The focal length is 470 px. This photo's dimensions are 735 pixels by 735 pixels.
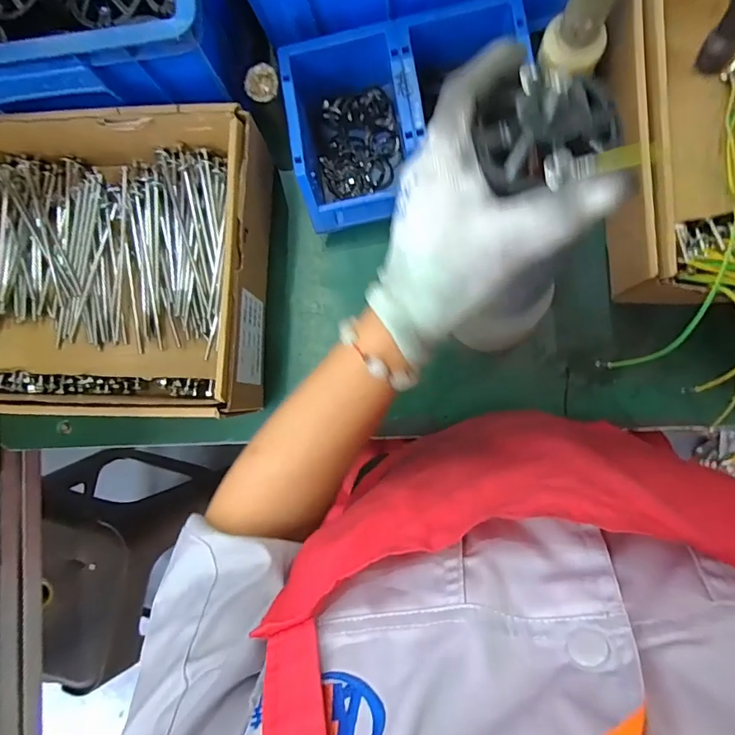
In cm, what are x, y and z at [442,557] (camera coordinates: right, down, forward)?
(3.5, 8.8, 21.7)

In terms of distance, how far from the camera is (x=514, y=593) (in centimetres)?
20.4

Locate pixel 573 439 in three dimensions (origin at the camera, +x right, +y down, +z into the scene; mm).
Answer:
(124, 43, 281)

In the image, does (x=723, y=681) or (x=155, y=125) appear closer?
(x=723, y=681)

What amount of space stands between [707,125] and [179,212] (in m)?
0.468

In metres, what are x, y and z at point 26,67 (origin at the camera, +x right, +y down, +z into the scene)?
(-0.270, -0.238, 0.375)

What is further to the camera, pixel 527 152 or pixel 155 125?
pixel 155 125

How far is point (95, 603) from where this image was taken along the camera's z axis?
2.648ft

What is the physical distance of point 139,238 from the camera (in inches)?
17.83

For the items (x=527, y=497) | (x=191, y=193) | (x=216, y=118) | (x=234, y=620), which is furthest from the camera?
(x=191, y=193)

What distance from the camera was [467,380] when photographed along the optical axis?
0.456m

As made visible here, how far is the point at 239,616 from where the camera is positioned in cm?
25.0

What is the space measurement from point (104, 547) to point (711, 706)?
35.50 inches

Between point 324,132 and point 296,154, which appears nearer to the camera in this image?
point 296,154

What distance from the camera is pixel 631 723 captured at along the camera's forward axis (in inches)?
5.66

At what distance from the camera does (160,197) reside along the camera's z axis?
451 millimetres

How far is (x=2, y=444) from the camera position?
512 millimetres

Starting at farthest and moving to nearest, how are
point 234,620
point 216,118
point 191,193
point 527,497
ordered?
1. point 191,193
2. point 216,118
3. point 234,620
4. point 527,497

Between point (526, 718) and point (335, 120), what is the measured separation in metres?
0.493

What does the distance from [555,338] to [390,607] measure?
31.6cm

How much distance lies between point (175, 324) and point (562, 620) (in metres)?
0.386

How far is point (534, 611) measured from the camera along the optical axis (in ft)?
0.645

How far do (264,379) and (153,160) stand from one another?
9.56 inches
